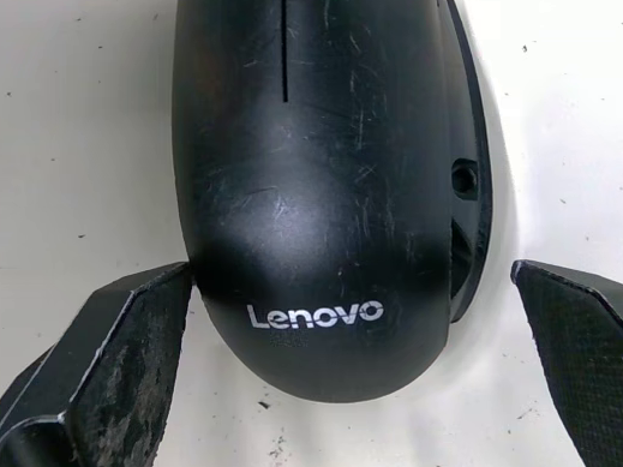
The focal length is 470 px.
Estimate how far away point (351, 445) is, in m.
0.119
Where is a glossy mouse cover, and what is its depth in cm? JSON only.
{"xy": [330, 137], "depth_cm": 8.9}
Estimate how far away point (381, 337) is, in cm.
9.0
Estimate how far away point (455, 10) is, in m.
0.126
